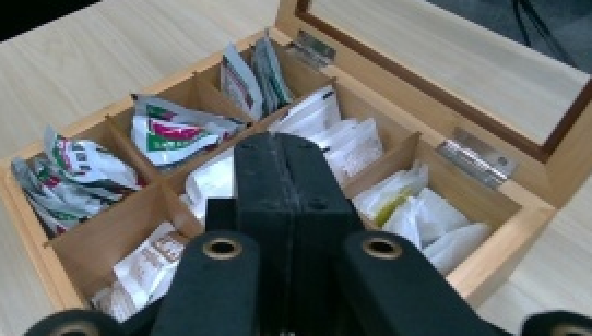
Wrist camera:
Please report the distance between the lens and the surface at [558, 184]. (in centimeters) 26.2 cm
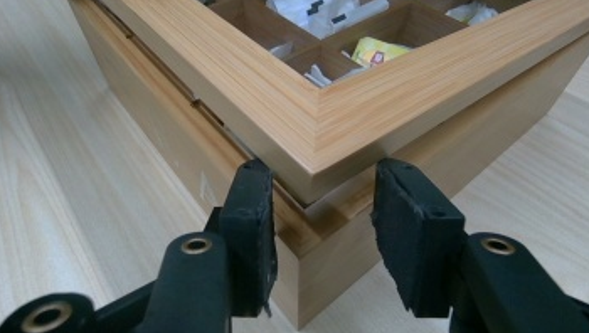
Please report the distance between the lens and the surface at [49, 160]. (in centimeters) 23.1 cm
